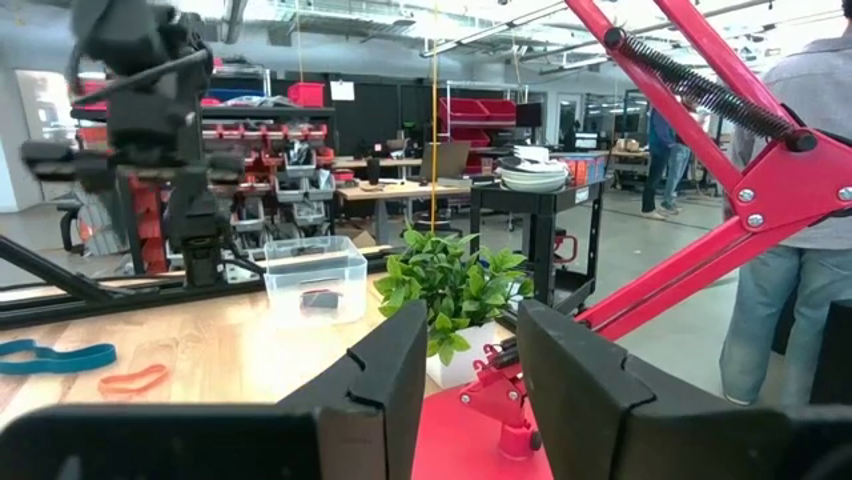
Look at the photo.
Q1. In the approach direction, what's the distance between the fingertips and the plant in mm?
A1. 261 mm

